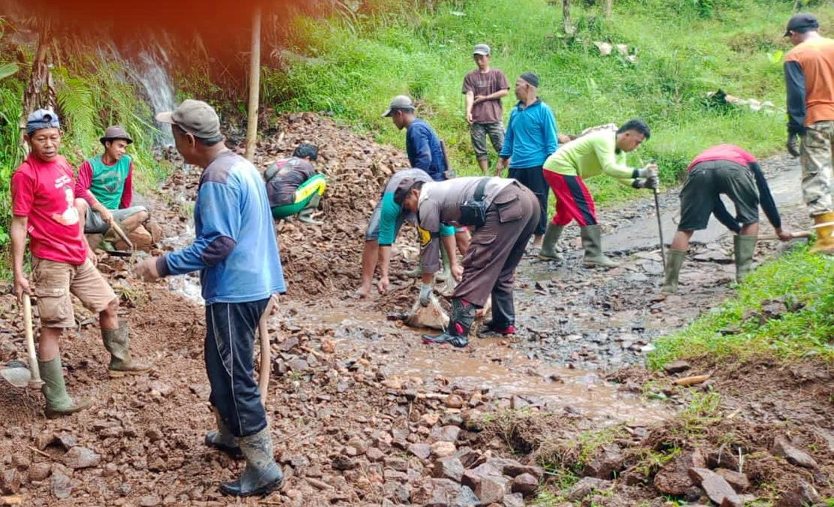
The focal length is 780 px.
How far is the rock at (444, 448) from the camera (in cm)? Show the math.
Edge pixels: (430, 450), (456, 447)
Actual size: about 14.5 cm
Size in the image = sqrt((456 - 430)^2 + (450 - 447)^2) = 26 px
Depth = focal length * actual size / size in the image = 780 * 14.5 / 26 = 435.0 cm
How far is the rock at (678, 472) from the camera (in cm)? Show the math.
Edge pixels: (655, 489), (704, 457)
Actual size: about 27.2 cm
Size in the image = sqrt((704 - 655)^2 + (489 - 457)^2) = 59 px
Depth = focal length * actual size / size in the image = 780 * 27.2 / 59 = 359.6 cm
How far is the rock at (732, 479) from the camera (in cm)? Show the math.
Edge pixels: (718, 468), (744, 491)
Actual size: about 15.9 cm
Size in the image = sqrt((744 - 718)^2 + (491 - 468)^2) = 35 px
Depth = focal length * actual size / size in the image = 780 * 15.9 / 35 = 354.3 cm
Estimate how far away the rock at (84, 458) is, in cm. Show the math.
Edge pixels: (63, 457), (100, 457)
Actual size: about 20.2 cm
Size in the image = 100 - 63 = 37 px
Depth = focal length * actual size / size in the image = 780 * 20.2 / 37 = 425.8 cm
